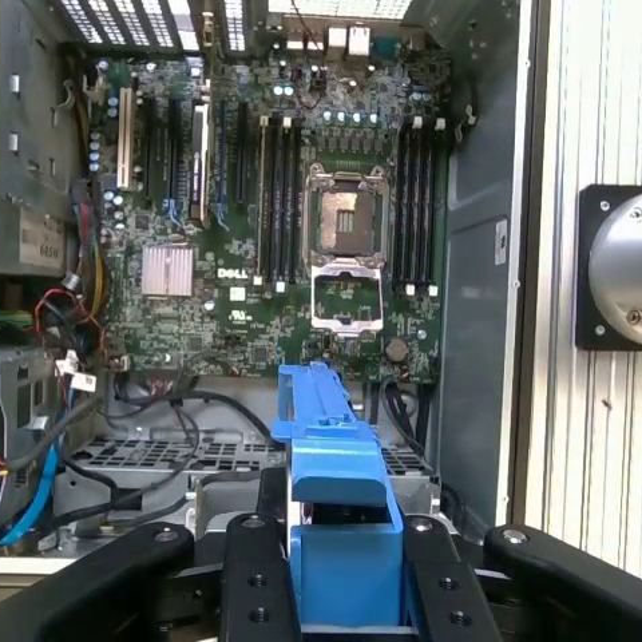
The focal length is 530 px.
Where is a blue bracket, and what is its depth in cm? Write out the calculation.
Pixel: (347, 565)
Edges: (299, 501), (390, 488)
Size in the image = sqrt((390 - 299)^2 + (501 - 488)^2) = 92 px
True size: about 1.9 cm
Depth = focal length * true size / size in the image = 530 * 1.9 / 92 = 10.9 cm
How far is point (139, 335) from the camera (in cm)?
48.4
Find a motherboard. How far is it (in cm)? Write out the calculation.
Pixel: (272, 194)
Edges: (102, 205), (445, 216)
Size in the image = sqrt((445 - 102)^2 + (216 - 205)^2) = 343 px
True size: about 30.9 cm
Depth = focal length * true size / size in the image = 530 * 30.9 / 343 = 47.7 cm
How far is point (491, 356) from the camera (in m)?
0.374
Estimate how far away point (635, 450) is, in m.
0.531
